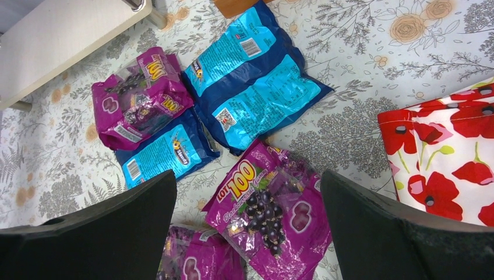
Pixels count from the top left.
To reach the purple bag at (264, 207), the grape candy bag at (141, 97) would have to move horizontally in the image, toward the right.
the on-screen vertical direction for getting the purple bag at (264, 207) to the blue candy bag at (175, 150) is up
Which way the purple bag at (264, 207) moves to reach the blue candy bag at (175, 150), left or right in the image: left.
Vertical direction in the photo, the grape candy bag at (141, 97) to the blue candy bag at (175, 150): down.
